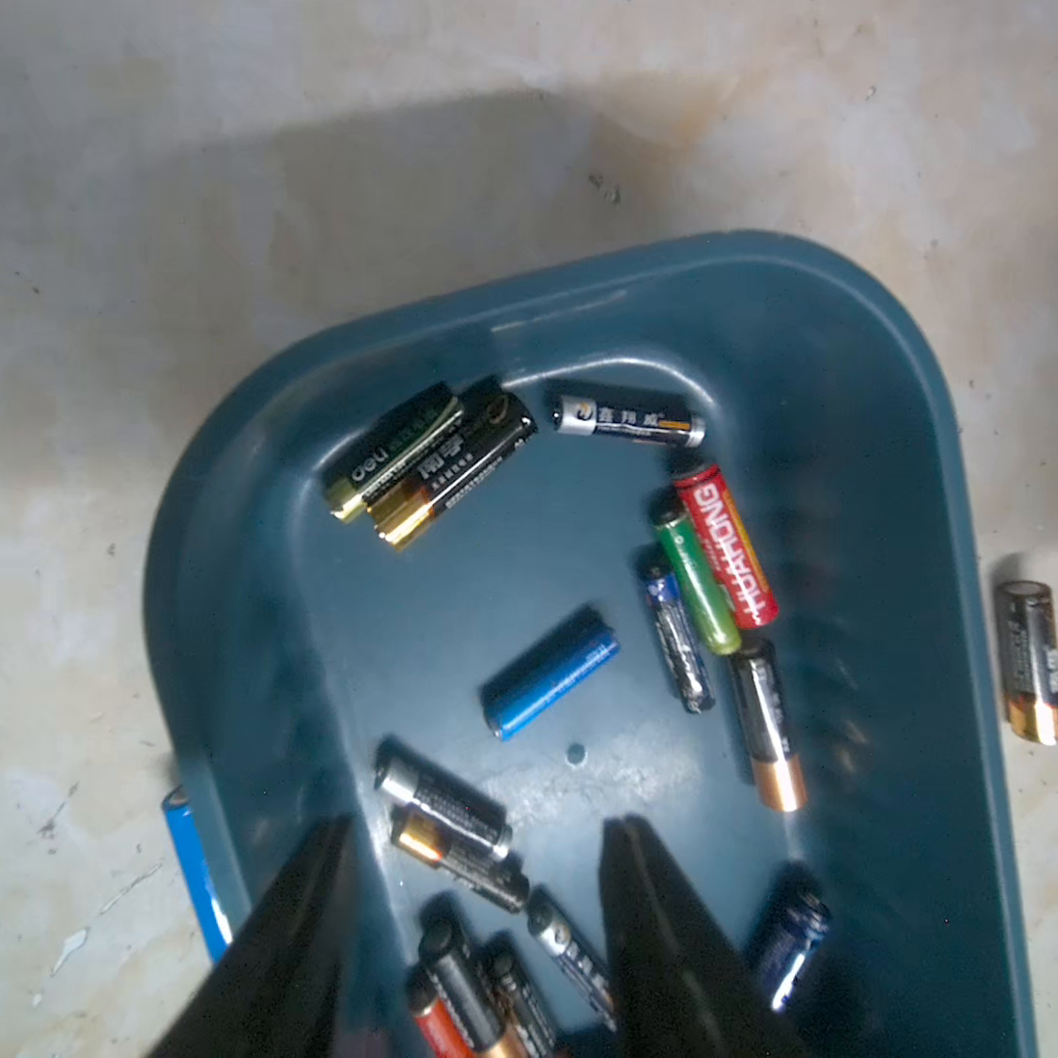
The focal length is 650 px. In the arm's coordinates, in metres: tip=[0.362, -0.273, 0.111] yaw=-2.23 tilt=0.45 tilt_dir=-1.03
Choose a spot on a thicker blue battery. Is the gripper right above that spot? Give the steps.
Thicker blue battery: pixel (566, 670)
Spot straight below the gripper: (445, 652)
Offset right in the picture ≈ 0.034 m
Offset up in the picture ≈ -0.005 m
Picture right, in the arm's axes = (cos(yaw), sin(yaw)) = (cos(-2.23), sin(-2.23)) = (-0.612, -0.790)
Picture up, in the arm's axes = (-sin(yaw), cos(yaw)) = (0.790, -0.612)
Move = offset right · picture right + offset up · picture up = 0.034 · (-0.612, -0.790) + (-0.005) · (0.790, -0.612) = (-0.025, -0.024) m
Goal = tip + move = (0.362, -0.273) + (-0.025, -0.024) = (0.337, -0.297) m
Length of the move = √((-0.025)² + (-0.024)²) = 0.035 m
Lined up (within 0.02 m)? 0.035 ≥ 0.02, so no
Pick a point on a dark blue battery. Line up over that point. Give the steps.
Dark blue battery: pixel (798, 923)
Spot straight below the gripper: (445, 652)
Offset right in the picture ≈ 0.109 m
Offset up in the picture ≈ -0.085 m
Picture right, in the arm's axes = (cos(yaw), sin(yaw)) = (cos(-2.23), sin(-2.23)) = (-0.612, -0.790)
Picture up, in the arm's axes = (-sin(yaw), cos(yaw)) = (0.790, -0.612)
Move = offset right · picture right + offset up · picture up = 0.109 · (-0.612, -0.790) + (-0.085) · (0.790, -0.612) = (-0.134, -0.034) m
Goal = tip + move = (0.362, -0.273) + (-0.134, -0.034) = (0.228, -0.307) m
Length of the move = √((-0.134)² + (-0.034)²) = 0.138 m
Lined up to begin with (within 0.02 m)? 0.138 ≥ 0.02, so no
